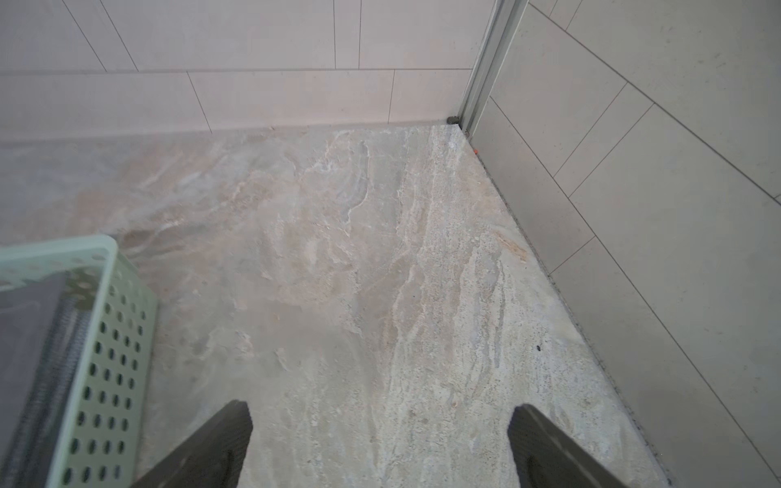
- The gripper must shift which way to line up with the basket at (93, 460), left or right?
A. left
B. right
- A
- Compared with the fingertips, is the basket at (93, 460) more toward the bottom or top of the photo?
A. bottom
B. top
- A
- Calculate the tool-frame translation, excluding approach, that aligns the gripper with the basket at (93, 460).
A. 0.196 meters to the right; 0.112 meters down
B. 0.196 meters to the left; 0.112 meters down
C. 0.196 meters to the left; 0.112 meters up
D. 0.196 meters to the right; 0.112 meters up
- B
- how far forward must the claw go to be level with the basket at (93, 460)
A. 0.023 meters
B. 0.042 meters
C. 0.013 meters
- B
